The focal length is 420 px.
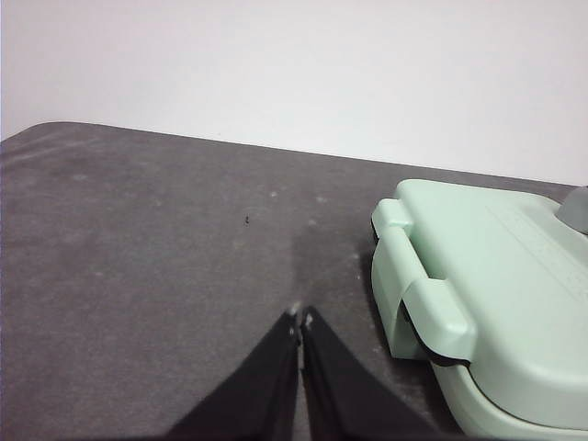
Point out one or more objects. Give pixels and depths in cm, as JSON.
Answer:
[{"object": "grill plate", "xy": [487, 294], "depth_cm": 24.8}]

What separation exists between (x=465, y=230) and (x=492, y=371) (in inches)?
5.24

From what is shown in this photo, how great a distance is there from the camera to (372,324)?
340 mm

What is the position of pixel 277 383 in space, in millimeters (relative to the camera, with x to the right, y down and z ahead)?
(-4, 31, 80)

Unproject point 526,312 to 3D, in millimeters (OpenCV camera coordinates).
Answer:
(127, 52, 236)

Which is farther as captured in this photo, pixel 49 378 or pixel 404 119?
pixel 404 119

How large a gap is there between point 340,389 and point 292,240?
1.198ft

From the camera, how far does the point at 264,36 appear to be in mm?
631

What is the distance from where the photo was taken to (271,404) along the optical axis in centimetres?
7.5

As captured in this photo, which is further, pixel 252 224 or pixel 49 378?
pixel 252 224

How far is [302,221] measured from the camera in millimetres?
485

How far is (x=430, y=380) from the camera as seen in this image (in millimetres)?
297

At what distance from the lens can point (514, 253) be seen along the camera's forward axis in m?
0.299

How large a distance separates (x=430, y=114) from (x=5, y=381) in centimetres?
65.9

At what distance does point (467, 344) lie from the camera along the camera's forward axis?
0.753 ft

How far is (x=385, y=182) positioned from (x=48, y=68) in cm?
54.2

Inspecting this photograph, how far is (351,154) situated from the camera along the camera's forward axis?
2.383 ft

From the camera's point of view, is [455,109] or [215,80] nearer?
[215,80]
